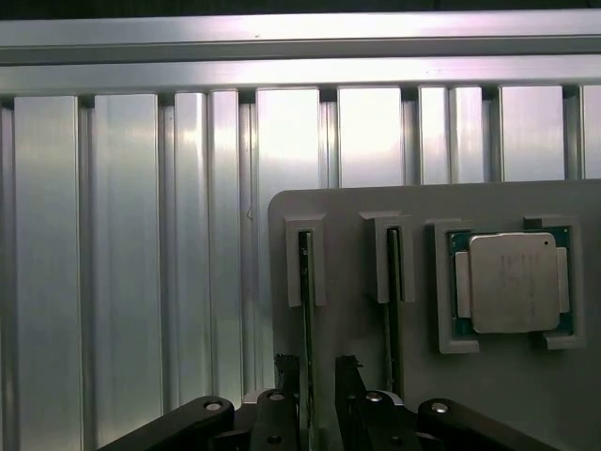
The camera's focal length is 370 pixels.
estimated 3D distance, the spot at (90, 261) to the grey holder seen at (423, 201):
165 millimeters.
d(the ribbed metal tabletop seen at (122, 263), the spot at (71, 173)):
51 millimeters.
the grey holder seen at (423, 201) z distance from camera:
173 millimeters.
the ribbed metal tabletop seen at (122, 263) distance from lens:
182 millimeters.
